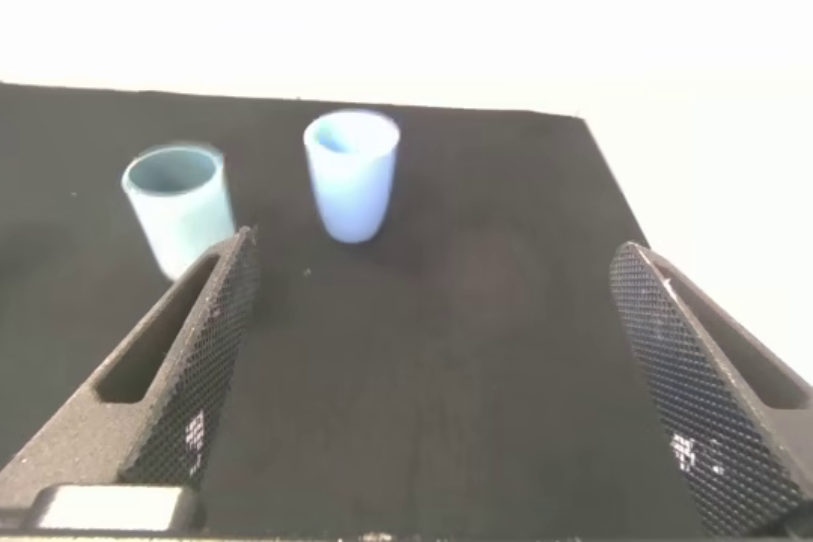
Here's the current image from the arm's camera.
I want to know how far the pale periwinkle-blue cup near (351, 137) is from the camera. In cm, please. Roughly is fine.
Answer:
Approximately 46 cm
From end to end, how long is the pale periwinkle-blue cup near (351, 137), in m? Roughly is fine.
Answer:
Approximately 0.12 m
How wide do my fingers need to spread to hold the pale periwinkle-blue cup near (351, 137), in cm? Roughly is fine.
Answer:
Approximately 7 cm
